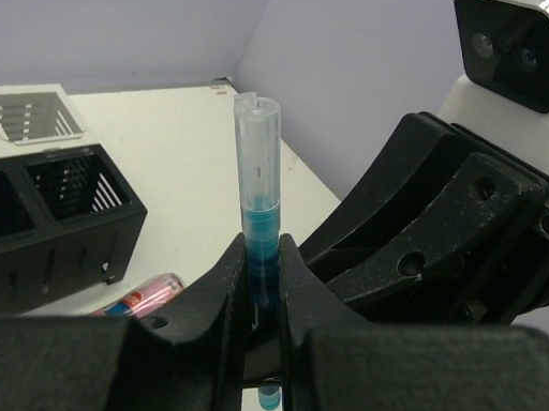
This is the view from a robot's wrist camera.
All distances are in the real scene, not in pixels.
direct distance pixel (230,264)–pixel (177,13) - 76.6 cm
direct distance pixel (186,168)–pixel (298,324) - 64.7 cm
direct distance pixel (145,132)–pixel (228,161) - 15.3 cm
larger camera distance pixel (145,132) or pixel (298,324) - pixel (145,132)
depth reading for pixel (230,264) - 11.9 cm
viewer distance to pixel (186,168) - 70.2 cm
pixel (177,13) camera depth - 76.6 cm
